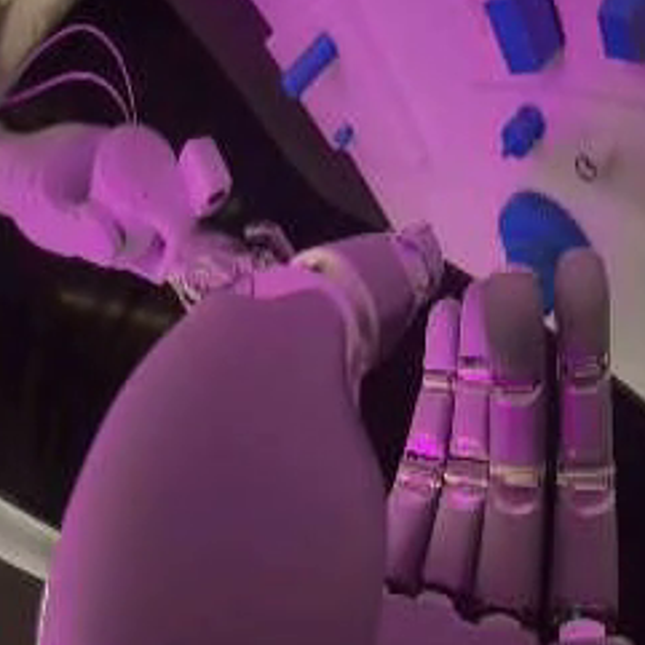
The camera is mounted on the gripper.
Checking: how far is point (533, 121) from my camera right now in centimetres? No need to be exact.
13 cm
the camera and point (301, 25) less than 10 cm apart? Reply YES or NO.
NO
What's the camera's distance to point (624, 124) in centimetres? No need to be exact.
9 cm
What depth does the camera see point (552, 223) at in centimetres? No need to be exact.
15 cm
